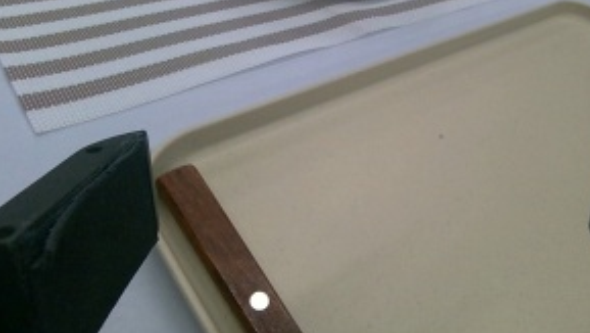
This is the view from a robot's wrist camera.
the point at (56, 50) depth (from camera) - 22.7 centimetres
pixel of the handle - (243, 270)
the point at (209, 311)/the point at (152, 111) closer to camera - the point at (209, 311)
